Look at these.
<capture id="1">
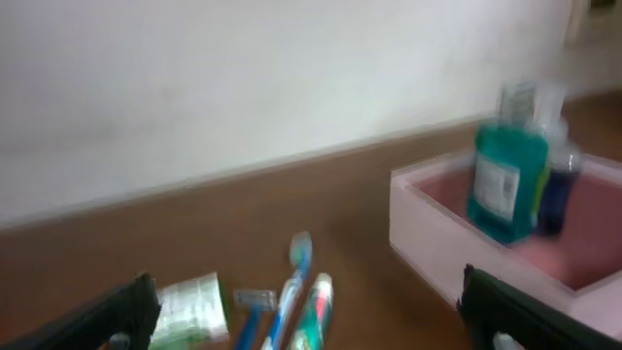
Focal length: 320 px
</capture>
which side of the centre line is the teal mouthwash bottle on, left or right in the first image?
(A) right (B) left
(A)

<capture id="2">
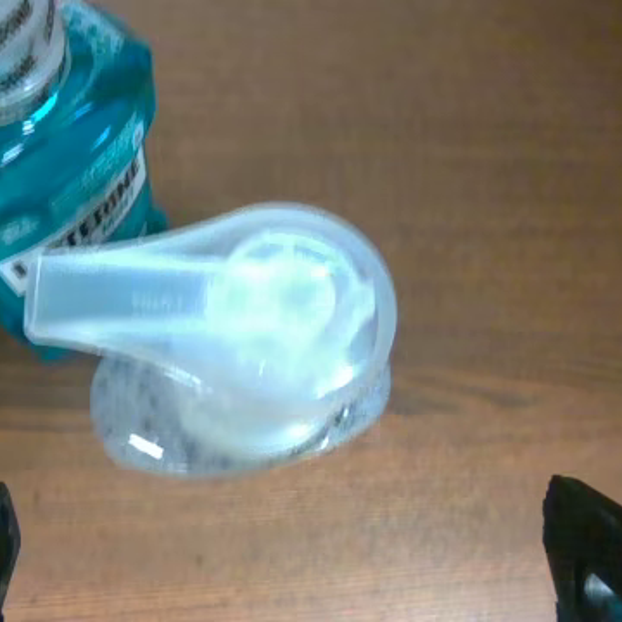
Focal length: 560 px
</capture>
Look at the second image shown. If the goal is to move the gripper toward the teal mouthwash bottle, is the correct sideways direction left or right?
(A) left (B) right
(A)

